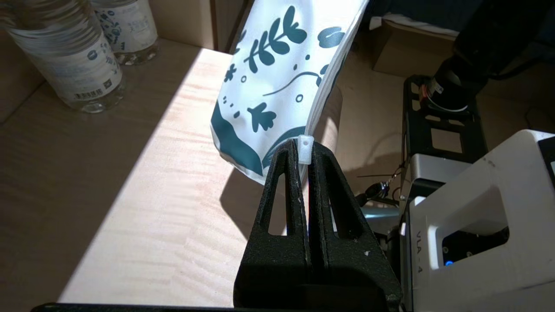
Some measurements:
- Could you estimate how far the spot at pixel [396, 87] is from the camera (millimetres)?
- 1523 millimetres
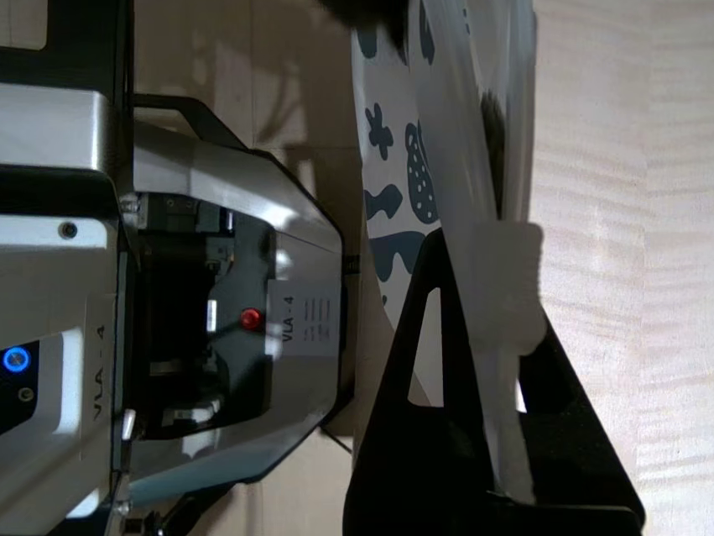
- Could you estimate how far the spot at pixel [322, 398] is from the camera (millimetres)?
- 764 millimetres
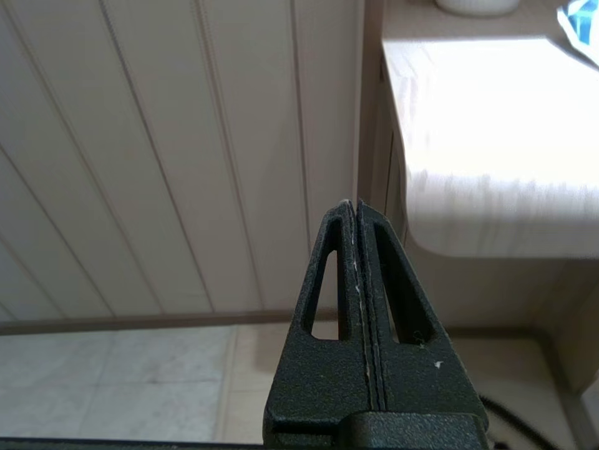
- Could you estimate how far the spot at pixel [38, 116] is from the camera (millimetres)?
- 664 millimetres
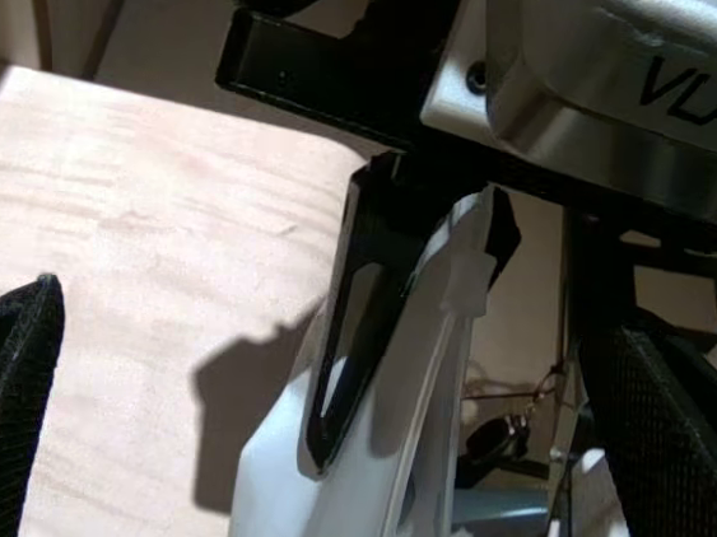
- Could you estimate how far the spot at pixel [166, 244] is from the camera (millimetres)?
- 386 millimetres
